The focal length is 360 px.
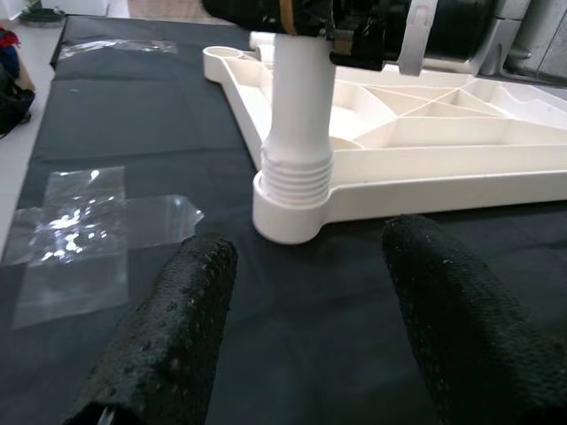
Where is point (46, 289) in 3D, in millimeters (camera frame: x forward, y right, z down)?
(188, -127, 41)

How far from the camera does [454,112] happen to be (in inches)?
15.67

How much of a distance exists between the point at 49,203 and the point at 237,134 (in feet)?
0.543

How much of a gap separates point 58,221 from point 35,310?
0.067 meters

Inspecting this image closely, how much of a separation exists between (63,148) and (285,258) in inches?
8.23

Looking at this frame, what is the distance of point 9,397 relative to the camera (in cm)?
14.6

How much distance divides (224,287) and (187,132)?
27.3cm

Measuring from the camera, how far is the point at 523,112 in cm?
45.6

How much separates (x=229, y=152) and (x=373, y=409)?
0.742ft

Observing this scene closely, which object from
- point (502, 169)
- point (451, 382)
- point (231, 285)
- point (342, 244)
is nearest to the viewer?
point (451, 382)

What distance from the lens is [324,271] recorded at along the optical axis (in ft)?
0.708

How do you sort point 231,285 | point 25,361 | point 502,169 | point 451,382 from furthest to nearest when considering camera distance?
point 502,169, point 25,361, point 231,285, point 451,382

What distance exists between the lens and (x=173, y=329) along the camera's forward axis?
2.37 inches

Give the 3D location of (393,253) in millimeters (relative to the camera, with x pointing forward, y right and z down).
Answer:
(96, 28, 11)

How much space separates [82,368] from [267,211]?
0.124m

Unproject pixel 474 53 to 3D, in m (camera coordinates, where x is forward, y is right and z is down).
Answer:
(0.158, 0.082, -0.070)

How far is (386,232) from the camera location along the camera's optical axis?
102 millimetres

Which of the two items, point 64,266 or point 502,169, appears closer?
point 64,266

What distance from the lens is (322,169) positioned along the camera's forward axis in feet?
0.702

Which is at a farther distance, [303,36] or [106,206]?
[106,206]

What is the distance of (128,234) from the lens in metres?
0.224

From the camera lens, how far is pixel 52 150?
28.4cm

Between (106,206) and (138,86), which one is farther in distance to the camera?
(138,86)
